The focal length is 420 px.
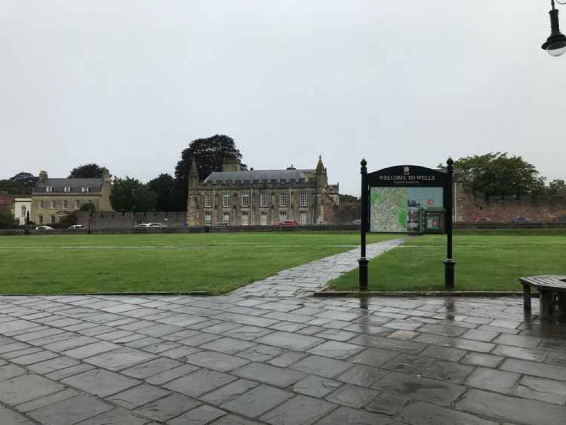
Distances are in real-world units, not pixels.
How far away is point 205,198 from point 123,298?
64272 mm

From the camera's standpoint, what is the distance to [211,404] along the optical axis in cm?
331

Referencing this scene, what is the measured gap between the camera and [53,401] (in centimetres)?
341

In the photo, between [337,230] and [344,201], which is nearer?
[337,230]

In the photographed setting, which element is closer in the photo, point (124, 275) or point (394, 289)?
point (394, 289)

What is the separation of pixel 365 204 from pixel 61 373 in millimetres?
6149

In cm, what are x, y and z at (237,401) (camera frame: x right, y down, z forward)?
(-37, 152, 335)

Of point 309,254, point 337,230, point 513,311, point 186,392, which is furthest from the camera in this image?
point 337,230

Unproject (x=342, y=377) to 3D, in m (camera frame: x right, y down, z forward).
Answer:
(0.54, 1.51, 3.80)

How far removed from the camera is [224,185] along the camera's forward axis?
71.1m

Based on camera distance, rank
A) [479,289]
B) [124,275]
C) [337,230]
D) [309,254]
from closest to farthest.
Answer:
[479,289]
[124,275]
[309,254]
[337,230]

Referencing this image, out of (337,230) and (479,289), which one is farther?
(337,230)

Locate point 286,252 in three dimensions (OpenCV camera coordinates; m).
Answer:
(0.15, 1.71, 17.89)

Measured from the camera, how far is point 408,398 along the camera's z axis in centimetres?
335

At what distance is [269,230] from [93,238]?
18068 millimetres

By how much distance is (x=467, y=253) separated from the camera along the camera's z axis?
1537 cm

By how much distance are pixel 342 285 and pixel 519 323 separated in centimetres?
361

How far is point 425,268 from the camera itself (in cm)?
1112

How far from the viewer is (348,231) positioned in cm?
4272

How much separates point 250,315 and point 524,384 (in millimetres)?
3762

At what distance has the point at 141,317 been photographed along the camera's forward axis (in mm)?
6316

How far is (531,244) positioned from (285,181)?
51.3 m

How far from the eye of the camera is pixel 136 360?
4.36 meters
